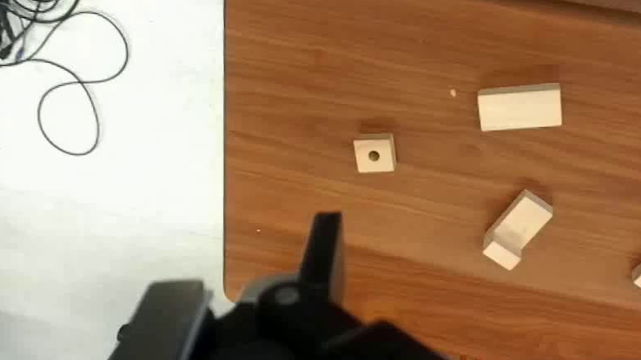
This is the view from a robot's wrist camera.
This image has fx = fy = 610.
What size is the rectangular block @ (523, 106) along its longest edge, in centimeters?
5.9 cm.
width check, the rectangular block @ (523, 106) vs 2 cm: is it wider
Yes.
